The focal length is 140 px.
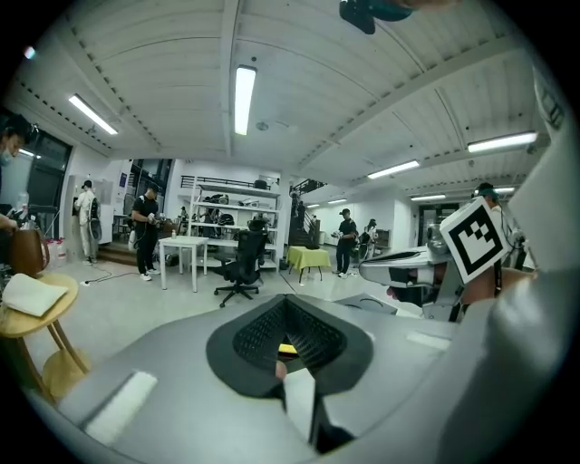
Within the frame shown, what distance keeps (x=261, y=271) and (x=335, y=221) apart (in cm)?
438.0

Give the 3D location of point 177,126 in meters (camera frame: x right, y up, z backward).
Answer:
(-2.136, 2.032, -1.864)

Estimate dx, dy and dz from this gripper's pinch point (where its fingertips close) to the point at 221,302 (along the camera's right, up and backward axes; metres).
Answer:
(-0.875, -0.936, -1.511)

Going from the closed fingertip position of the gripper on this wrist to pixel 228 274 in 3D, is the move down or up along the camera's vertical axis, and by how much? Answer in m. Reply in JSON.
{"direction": "down", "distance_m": 0.502}

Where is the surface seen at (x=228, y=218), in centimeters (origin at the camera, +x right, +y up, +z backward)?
(-123.2, 22.7, -282.6)

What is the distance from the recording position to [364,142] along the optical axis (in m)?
2.191

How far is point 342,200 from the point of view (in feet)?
18.340

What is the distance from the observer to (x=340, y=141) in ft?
6.910

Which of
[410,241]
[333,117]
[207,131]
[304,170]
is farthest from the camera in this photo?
[410,241]

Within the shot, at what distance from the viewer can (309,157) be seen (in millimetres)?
3062

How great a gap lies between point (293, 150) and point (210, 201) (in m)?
2.171

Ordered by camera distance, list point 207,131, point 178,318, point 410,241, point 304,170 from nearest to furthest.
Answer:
point 178,318
point 207,131
point 304,170
point 410,241

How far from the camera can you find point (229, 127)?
192.8 cm

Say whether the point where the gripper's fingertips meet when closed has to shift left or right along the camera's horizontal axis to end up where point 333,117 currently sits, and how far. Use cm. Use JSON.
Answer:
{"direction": "right", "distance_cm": 75.8}

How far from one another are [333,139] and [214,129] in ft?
7.596

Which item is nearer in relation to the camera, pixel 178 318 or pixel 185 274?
pixel 178 318

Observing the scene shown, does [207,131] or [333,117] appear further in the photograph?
[207,131]

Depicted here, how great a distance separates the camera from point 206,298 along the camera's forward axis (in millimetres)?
1630

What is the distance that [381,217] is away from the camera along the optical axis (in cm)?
422.8

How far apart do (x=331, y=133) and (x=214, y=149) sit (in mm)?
2752

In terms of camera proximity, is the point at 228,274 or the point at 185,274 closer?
the point at 228,274

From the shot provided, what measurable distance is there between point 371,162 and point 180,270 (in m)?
4.856

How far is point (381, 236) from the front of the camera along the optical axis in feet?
13.629

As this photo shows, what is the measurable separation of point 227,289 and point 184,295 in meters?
0.628

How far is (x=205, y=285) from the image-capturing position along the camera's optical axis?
1969mm

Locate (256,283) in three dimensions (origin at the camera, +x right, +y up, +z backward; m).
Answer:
(-0.528, -0.990, -2.375)

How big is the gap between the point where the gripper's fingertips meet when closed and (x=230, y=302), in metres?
1.953
